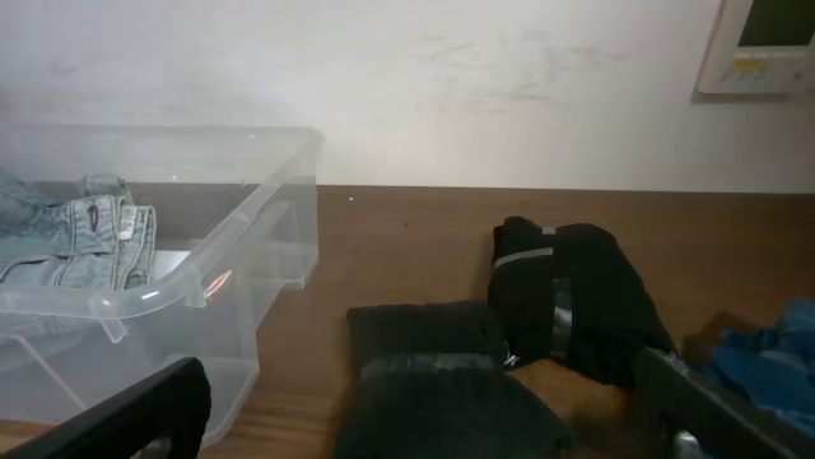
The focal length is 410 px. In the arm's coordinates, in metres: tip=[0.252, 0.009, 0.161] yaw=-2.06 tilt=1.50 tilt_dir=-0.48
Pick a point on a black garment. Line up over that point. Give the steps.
Black garment: at (446, 395)
Spot straight below the gripper: below the image
Gap right in the image ≈ 0.024 m
Gap up in the image ≈ 0.107 m
Image right, in the arm's axes = (cos(yaw), sin(yaw)) = (cos(-2.06), sin(-2.06)) = (-0.470, -0.883)
Image up, in the arm's axes = (-sin(yaw), cos(yaw)) = (0.883, -0.470)
Move = gap right × image right + gap up × image up = 0.024 × (-0.470, -0.883) + 0.107 × (0.883, -0.470) = (0.083, -0.071) m
New position = tip + move = (0.252, 0.009) + (0.083, -0.071) = (0.335, -0.062) m
Distance to move = √(0.083² + (-0.071)²) = 0.109 m
Lined up already (within 0.02 m)? 0.109 ≥ 0.02, so no
